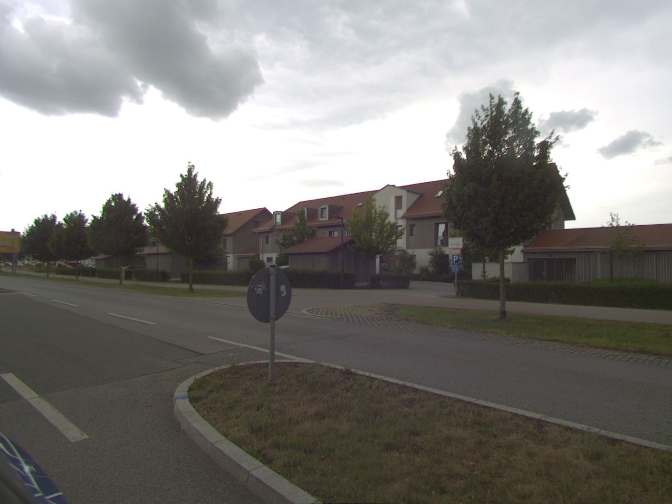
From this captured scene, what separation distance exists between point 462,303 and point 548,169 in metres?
7.67

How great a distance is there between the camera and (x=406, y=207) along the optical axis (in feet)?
134

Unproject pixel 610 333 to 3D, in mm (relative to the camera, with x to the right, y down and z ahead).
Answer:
(6700, 1930, 9969)

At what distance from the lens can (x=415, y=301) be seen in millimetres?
18013

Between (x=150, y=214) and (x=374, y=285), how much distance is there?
1366 cm

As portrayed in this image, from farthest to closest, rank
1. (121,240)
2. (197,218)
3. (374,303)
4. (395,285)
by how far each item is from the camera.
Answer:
(121,240) → (395,285) → (197,218) → (374,303)

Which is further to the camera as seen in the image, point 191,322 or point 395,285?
point 395,285

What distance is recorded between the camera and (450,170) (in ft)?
40.1

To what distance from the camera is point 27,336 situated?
8557 millimetres

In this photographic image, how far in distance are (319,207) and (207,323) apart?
4523cm

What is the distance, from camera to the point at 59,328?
31.5ft

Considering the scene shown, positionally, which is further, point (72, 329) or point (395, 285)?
point (395, 285)

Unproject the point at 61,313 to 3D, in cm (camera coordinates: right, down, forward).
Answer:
(-785, 173, 1232)

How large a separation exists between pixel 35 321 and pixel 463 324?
11.2 metres

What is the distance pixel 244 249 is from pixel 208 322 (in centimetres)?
5471

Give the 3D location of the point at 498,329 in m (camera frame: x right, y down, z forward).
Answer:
(4.32, 2.00, 10.99)

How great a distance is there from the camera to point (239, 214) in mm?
71021

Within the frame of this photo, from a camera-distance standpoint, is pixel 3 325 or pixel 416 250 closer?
pixel 3 325

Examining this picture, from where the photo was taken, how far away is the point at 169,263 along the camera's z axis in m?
43.0

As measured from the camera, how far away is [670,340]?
9.06m

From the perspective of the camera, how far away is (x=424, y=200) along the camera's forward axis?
41.6 meters

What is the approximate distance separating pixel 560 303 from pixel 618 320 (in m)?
4.69

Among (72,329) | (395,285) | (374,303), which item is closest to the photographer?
(72,329)
